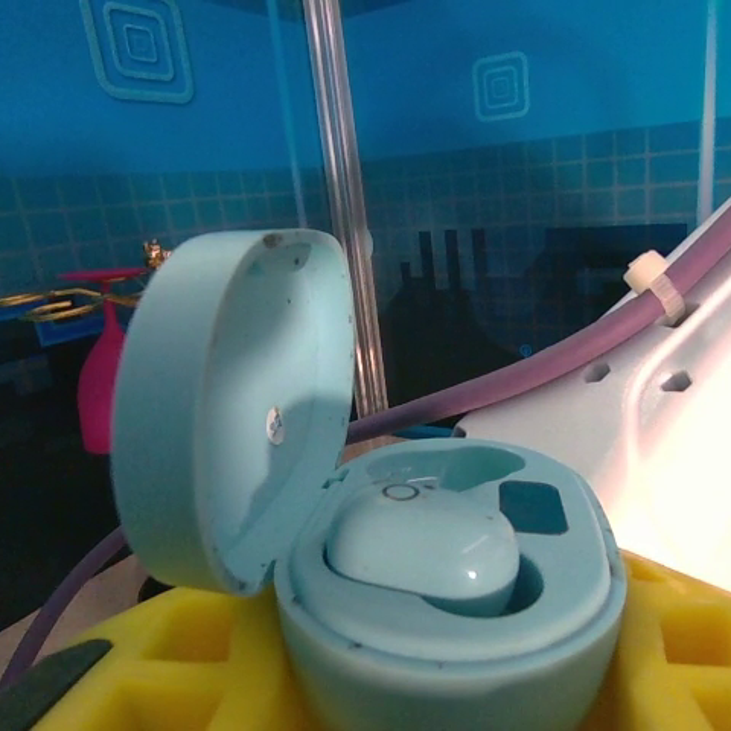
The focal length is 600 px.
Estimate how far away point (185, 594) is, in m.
0.066
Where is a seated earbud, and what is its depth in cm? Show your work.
Pixel: (436, 544)
Edges: (336, 514), (517, 573)
Size in pixels = sqrt((517 - 336)^2 + (573 - 514)^2) = 190 px
Physical size ≈ 2.0 cm
Distance = focal length * physical size / size in pixels = 600 * 2.0 / 190 = 6.3 cm
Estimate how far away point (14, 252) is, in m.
0.542
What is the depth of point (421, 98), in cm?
80.3
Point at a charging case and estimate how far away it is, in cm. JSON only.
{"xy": [236, 376], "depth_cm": 7.1}
